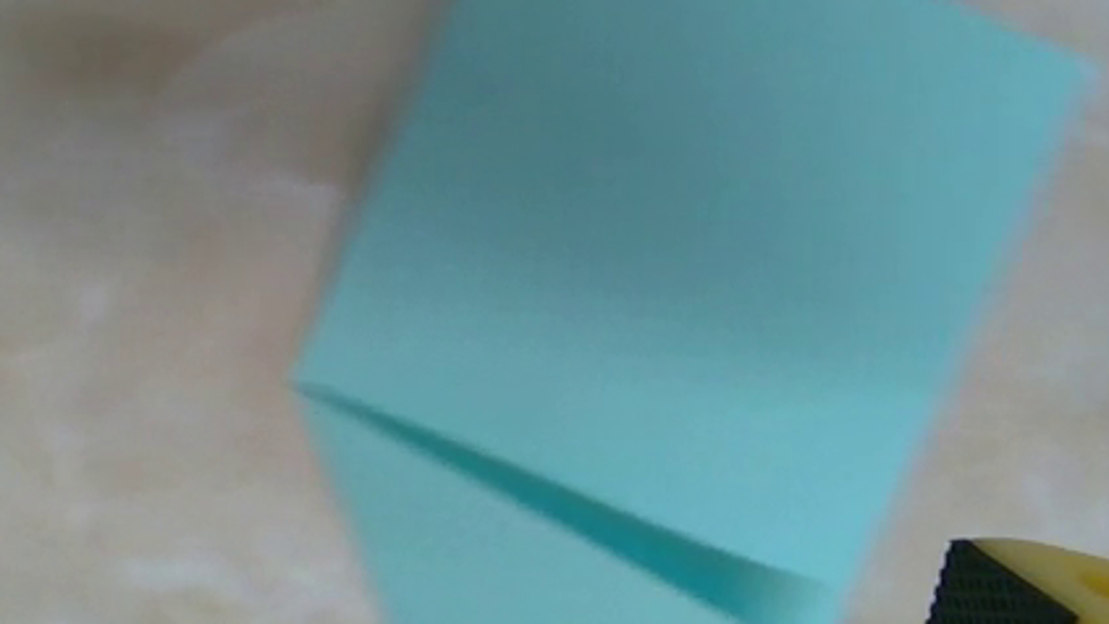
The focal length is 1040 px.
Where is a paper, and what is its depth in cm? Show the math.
Pixel: (706, 184)
Opposite edges: (339, 262), (898, 481)
Span in the image = sqrt((898 - 339)^2 + (481 - 262)^2) = 600 px
Actual span: about 9.5 cm
Depth = focal length * actual span / span in the image = 1040 * 9.5 / 600 = 16.5 cm
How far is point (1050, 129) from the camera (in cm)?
15.8
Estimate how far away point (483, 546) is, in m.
0.167
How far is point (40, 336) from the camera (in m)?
0.159
